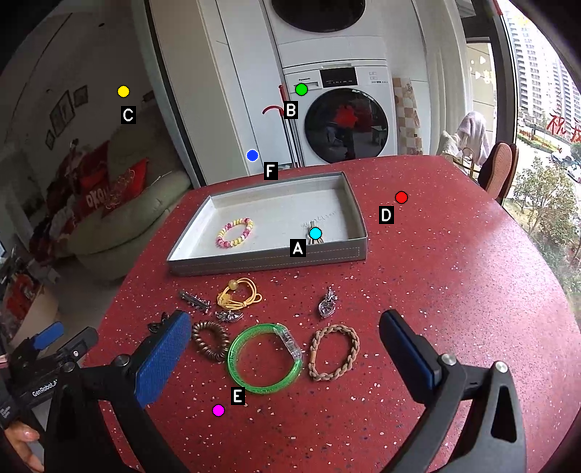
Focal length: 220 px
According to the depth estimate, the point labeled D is 36.7 centimetres from the camera.
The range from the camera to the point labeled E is 16.9 centimetres.
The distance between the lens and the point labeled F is 120.8 centimetres.
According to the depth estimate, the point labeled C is 135.8 centimetres from the camera.
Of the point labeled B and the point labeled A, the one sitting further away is the point labeled B.
